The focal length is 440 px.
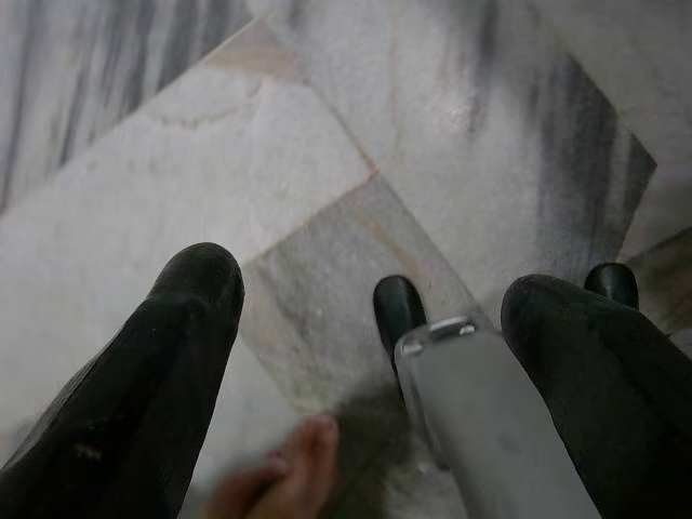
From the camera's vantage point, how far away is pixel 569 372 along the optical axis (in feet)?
0.258

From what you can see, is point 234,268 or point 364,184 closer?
point 234,268

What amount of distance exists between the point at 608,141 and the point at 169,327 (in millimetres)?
703

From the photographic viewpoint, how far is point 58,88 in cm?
68.4

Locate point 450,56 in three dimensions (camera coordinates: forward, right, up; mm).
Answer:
(633, 144, 294)

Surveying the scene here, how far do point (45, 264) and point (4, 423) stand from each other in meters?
0.273

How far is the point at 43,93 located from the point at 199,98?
0.256 m

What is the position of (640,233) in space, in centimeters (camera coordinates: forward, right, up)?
(62.3, 41.3, 3.8)

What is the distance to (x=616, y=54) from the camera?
0.618m

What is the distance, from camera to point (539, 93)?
62.6 cm

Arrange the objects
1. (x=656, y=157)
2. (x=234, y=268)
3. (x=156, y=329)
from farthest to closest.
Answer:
(x=656, y=157) > (x=234, y=268) > (x=156, y=329)

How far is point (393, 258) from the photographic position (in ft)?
2.121

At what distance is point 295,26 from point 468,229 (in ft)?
1.294

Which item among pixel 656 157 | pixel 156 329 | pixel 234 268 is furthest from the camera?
pixel 656 157

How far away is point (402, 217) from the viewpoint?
64.4 centimetres

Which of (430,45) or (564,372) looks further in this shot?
(430,45)

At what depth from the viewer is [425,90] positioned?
0.637m

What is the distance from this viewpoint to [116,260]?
0.682 m

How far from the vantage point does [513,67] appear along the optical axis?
2.060ft

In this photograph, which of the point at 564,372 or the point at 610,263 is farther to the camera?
the point at 610,263

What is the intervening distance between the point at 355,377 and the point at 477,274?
236 millimetres

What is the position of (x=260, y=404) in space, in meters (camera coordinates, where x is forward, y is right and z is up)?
(0.668, -0.138, -0.221)

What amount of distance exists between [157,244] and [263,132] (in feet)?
0.778
